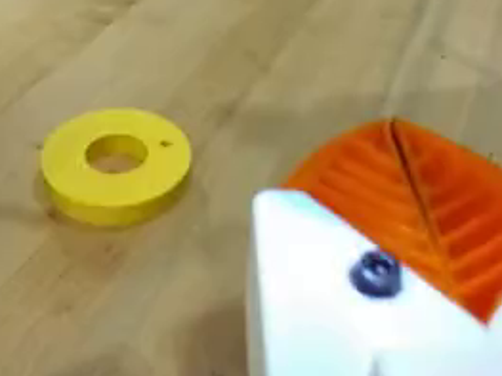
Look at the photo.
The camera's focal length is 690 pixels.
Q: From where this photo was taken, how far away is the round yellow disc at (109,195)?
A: The depth is 38.4 centimeters.
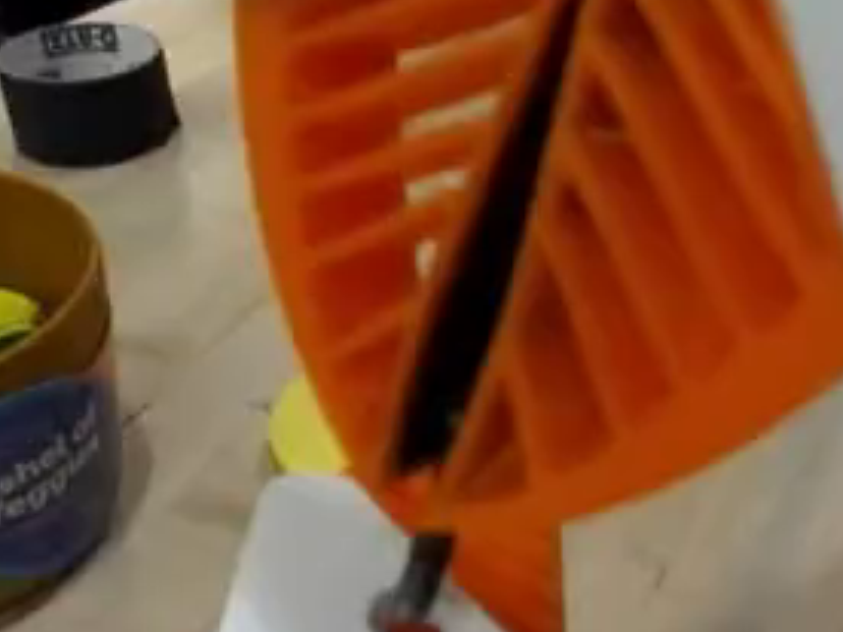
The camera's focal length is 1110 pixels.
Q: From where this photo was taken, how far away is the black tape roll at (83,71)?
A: The depth is 57.9 centimeters.
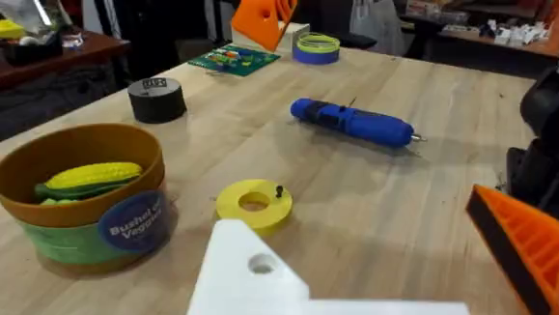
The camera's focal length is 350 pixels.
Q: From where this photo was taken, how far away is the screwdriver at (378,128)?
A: The depth is 53.4 centimeters.
